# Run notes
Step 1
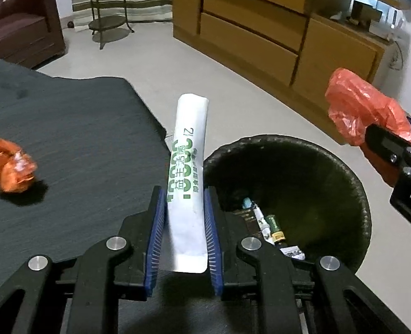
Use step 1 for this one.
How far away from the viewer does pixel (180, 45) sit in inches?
63.1
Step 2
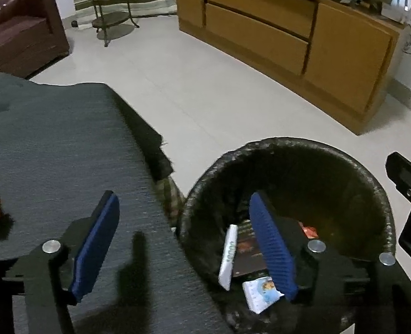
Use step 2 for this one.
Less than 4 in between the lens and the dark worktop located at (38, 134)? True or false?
false
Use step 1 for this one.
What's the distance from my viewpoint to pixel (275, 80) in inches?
47.1
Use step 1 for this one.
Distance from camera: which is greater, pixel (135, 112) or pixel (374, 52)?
pixel (374, 52)
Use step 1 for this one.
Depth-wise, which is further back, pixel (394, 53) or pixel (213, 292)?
pixel (394, 53)
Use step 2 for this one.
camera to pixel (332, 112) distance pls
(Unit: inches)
40.7
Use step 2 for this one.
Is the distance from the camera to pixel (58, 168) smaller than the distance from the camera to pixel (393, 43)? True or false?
true
